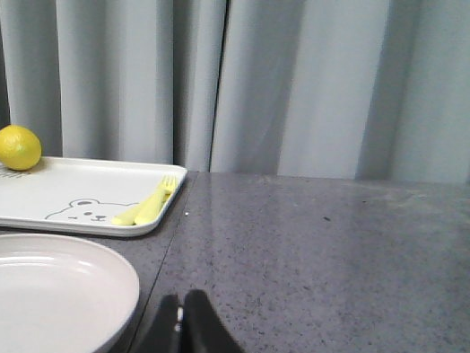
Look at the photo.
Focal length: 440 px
what's the forward distance to the plate at (4, 316) from the fingertips along the gripper's axis
Give it in inches. 6 in
is the plate at (4, 316) left of the jaws Yes
